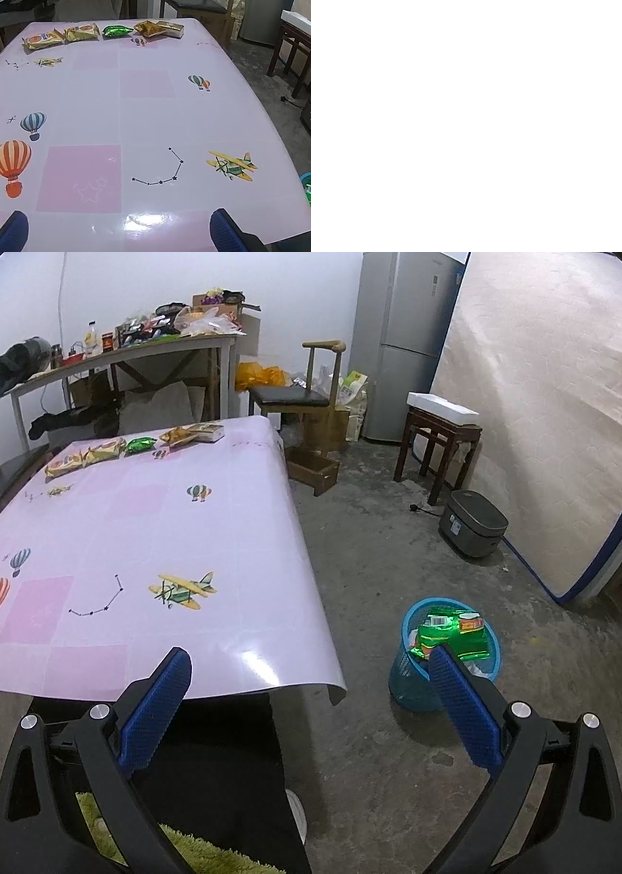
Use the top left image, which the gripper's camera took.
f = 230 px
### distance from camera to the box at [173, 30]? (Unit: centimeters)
58.2cm.

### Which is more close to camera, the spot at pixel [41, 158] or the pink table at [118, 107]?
The spot at pixel [41, 158].

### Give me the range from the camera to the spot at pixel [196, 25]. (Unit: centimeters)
72.7cm.

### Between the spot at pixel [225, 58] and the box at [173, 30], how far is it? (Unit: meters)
0.159m.

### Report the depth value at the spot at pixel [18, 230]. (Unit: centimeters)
8.5cm.

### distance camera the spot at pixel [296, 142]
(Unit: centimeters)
106.0cm.

